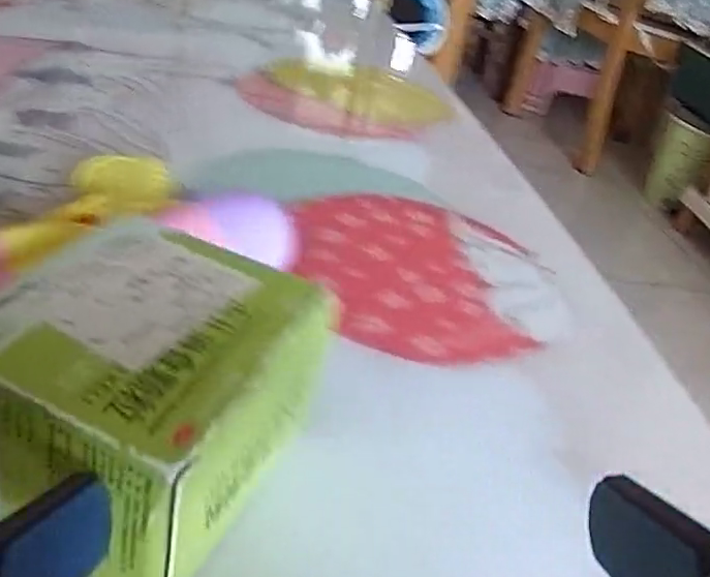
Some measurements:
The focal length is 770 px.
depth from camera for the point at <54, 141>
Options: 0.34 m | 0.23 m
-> 0.34 m
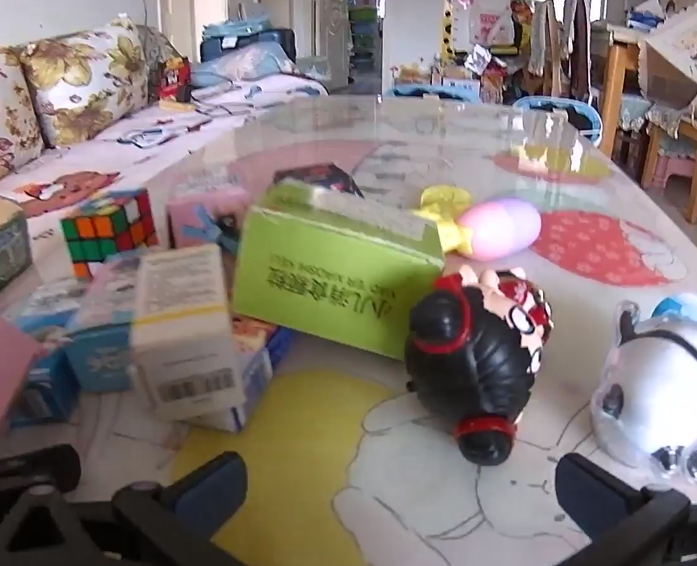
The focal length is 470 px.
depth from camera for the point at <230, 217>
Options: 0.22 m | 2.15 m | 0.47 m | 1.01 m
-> 0.22 m
